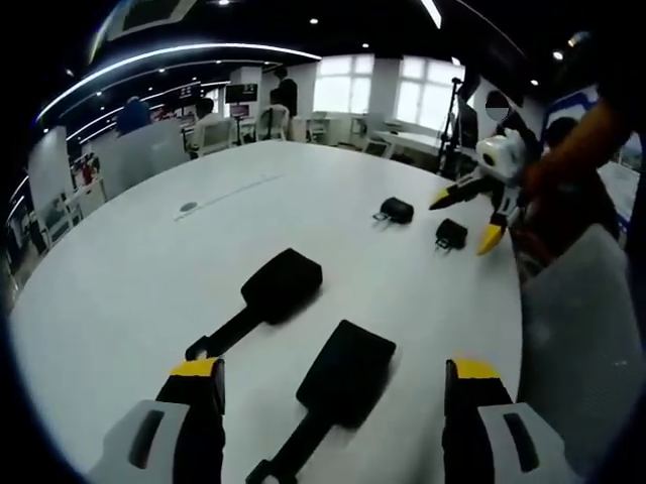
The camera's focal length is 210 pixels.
Range to the point at <369, 137>, in cm? Number only.
220.0
Range to the point at <243, 213>, in cm? Number only.
35.0
Range to the point at <182, 159>, in cm? Number only.
76.9
Range to the point at <278, 194>, in cm? Number only.
41.6
Range to the point at <340, 97>, in cm? Number only.
370.9
Range to the point at <379, 279>, in cm? Number only.
24.6
depth from camera for the point at <357, 97>
I need it in cm. Number only.
353.1
